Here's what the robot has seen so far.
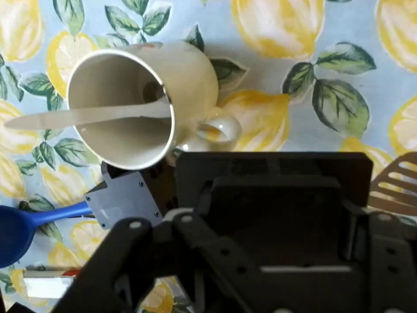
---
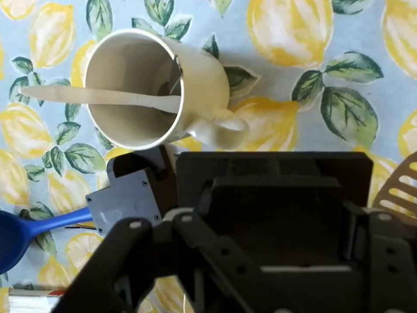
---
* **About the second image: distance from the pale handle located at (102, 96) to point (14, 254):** 31.5 cm
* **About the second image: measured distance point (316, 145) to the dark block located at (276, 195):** 16.5 cm
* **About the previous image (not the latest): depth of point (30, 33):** 33.7 cm
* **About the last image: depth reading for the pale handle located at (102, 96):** 24.3 cm
